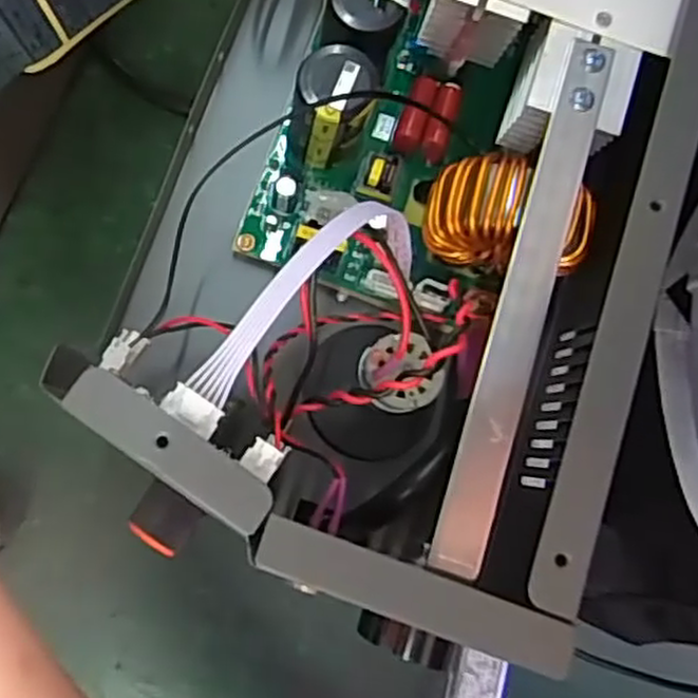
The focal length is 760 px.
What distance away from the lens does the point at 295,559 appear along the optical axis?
0.212 meters

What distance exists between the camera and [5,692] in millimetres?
187

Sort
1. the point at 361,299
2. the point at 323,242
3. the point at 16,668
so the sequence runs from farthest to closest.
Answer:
the point at 361,299 → the point at 323,242 → the point at 16,668

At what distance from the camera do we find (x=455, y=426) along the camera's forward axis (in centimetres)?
27.8

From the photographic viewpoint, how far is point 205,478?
0.212m

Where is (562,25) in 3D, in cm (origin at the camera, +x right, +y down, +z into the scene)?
(7.1, -11.0, 25.5)

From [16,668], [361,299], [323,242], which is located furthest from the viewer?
[361,299]

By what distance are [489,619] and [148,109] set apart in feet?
0.980

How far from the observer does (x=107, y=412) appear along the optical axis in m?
0.208

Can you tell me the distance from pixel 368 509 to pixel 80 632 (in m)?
0.176

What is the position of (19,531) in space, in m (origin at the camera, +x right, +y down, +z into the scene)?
(-0.159, 0.087, 0.358)

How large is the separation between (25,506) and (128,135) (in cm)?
19.5

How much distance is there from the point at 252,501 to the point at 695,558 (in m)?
0.323

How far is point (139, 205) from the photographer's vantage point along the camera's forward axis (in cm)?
37.6

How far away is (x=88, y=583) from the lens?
1.173 feet

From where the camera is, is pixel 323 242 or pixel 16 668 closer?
pixel 16 668

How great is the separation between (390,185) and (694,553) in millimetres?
284

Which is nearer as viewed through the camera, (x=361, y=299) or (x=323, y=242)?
(x=323, y=242)

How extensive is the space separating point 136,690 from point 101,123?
0.920 feet

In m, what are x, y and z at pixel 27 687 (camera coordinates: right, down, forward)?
(-0.082, 0.085, 0.192)

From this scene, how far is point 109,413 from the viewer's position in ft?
0.683

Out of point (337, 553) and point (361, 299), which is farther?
point (361, 299)

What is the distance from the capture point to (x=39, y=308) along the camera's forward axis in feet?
1.215
